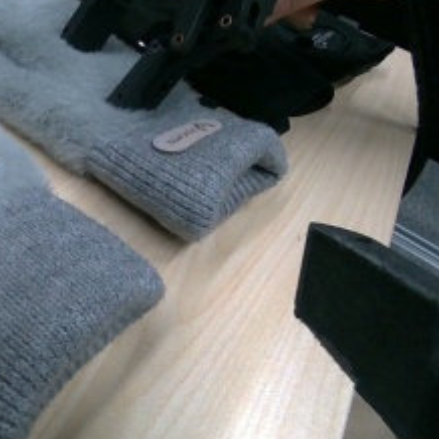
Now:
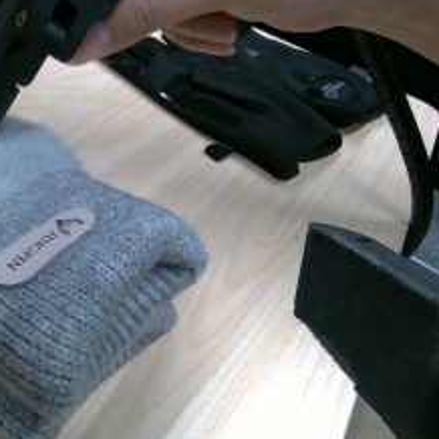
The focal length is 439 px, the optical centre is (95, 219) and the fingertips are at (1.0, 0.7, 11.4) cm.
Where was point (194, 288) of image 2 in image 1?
[181, 256]
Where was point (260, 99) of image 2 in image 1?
[250, 51]
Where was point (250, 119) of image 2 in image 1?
[237, 71]
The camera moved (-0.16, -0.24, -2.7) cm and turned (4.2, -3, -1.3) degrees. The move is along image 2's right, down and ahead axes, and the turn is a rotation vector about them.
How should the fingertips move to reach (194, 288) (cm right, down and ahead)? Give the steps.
In image 1: (181, 256)
Lens distortion: small
With the camera's turn undone = (181, 256) rotated by (-4.2, 3, 1.3) degrees = (205, 292)
Disparity in x = 205 - 194 = 11 px
Pixels from centre = 205 - 95 = 110 px
Depth = (focal length × move right - pixels from centre × move ahead) / disparity = (439 × (-0.16) - 110 × (-2.7)) / 11 = (-70.24 - (-297)) / 11 = 226.76 / 11 = 20.6 cm
Right of the camera = (x - centre x) × depth / focal length = (194 - 95) × 20.6 / 439 = 4.6 cm
Down from the camera = (y - centre y) × depth / focal length = (288 - 219) × 20.6 / 439 = 3.2 cm
From the fingertips = (right, down, depth) - fingertips = (4.6, 3.2, 20.6) - (1.0, 0.7, 11.4) = (3.6, 2.5, 9.2) cm
If I closed now, would that point be between the fingertips? no
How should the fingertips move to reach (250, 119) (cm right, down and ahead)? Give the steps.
In image 1: (237, 71)
Lens distortion: small
With the camera's turn undone = (237, 71) rotated by (-4.2, 3, 1.3) degrees = (262, 107)
Disparity in x = 262 - 250 = 12 px
Pixels from centre = 262 - 95 = 167 px
Depth = (focal length × move right - pixels from centre × move ahead) / disparity = (439 × (-0.16) - 167 × (-2.7)) / 12 = (-70.24 - (-450.9)) / 12 = 380.66 / 12 = 31.7 cm
Right of the camera = (x - centre x) × depth / focal length = (250 - 95) × 31.7 / 439 = 11.2 cm
Down from the camera = (y - centre y) × depth / focal length = (119 - 219) × 31.7 / 439 = -7.2 cm
From the fingertips = (right, down, depth) - fingertips = (11.2, -7.2, 31.7) - (1.0, 0.7, 11.4) = (10.2, -7.9, 20.3) cm
If I closed now, would that point be between the fingertips? no
